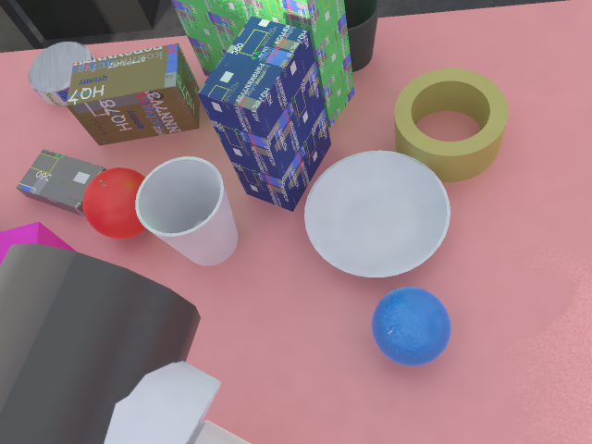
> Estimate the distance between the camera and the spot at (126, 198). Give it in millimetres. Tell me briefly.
Roughly 545mm.
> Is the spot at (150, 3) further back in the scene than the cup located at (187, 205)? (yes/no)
yes
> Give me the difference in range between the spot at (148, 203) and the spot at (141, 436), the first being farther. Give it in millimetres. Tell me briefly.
Estimated 272mm.
